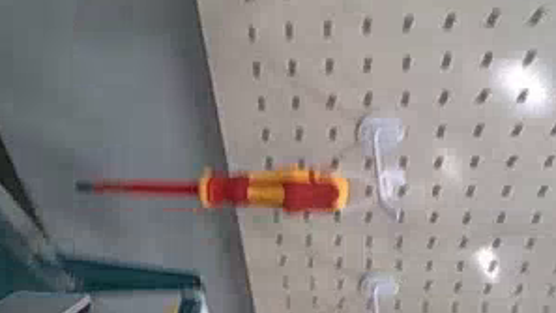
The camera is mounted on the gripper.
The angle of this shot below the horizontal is 58°.
